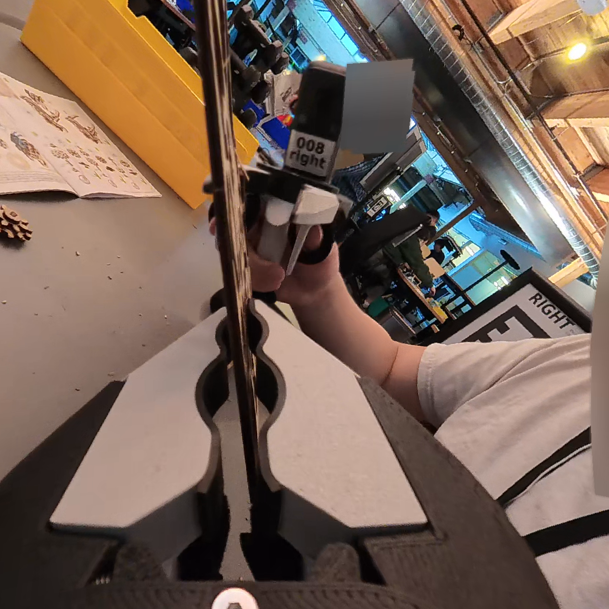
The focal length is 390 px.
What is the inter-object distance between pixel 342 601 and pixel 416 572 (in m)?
0.014

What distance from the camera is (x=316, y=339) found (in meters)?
0.464

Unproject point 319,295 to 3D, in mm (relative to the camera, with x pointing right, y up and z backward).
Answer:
(10, 7, -410)

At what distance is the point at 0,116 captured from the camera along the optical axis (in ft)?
0.913

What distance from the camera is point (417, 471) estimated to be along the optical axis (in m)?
0.074

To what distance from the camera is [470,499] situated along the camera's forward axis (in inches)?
2.77

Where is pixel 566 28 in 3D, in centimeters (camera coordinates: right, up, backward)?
(265.4, 284.9, -490.2)

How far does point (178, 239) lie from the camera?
1.353ft

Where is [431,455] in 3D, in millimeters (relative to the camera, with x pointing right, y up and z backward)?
(24, -30, -78)

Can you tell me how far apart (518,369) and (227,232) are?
42.0 centimetres

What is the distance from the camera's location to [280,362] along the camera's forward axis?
10.1 centimetres

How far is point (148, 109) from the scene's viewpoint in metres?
0.462

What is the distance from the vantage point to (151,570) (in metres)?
0.051

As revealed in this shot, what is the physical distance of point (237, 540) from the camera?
20.2cm
